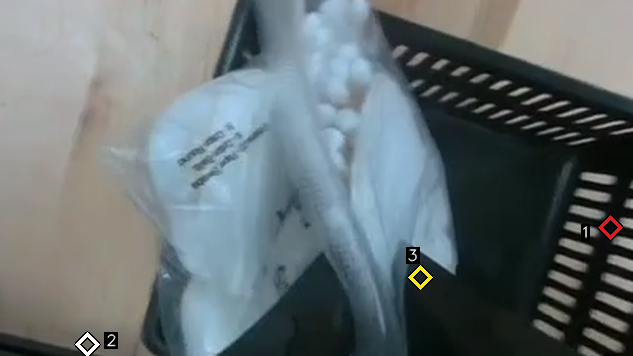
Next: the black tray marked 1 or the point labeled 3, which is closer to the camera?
point labeled 3
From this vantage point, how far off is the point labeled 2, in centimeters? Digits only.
19.9
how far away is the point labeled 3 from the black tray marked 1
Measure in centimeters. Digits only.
13.2
